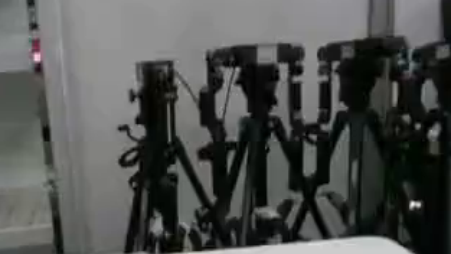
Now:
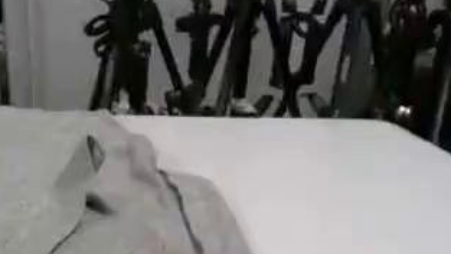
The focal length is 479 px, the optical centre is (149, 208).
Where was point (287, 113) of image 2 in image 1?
[308, 216]
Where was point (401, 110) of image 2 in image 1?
[412, 205]
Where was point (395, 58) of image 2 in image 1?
[399, 158]
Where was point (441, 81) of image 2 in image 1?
[448, 171]
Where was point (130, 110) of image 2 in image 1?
[165, 233]
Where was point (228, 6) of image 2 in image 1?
[241, 131]
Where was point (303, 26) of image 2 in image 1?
[312, 136]
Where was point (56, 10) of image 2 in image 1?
[93, 146]
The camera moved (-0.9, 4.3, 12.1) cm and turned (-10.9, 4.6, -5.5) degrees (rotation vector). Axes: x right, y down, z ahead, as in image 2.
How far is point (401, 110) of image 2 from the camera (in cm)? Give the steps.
Match in image 1: (412, 205)
Lens distortion: small
Without the rotation = (412, 205) rotated by (10.9, -4.6, 5.5) degrees = (371, 138)
Shift in x = 371 - 401 = -30 px
Pixels from centre = 371 - 149 = 222 px
Depth = (focal length × move right - pixels from centre × move ahead) / shift = (479 × (-0.9) - 222 × 12.1) / (-30) = (-431.1 - 2686.2) / (-30) = -3117.3 / (-30) = 103.9 cm
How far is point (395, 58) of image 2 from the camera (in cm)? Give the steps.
Match in image 1: (399, 158)
Lens distortion: small
Without the rotation = (399, 158) rotated by (10.9, -4.6, 5.5) degrees = (367, 90)
Shift in y = 90 - 58 = 32 px
Pixels from centre = 90 - 208 = -118 px
Depth = (focal length × move down - pixels from centre × move ahead) / shift = (479 × 4.3 - (-118) × 12.1) / 32 = (2059.7 - (-1427.8)) / 32 = 3487.5 / 32 = 109.0 cm
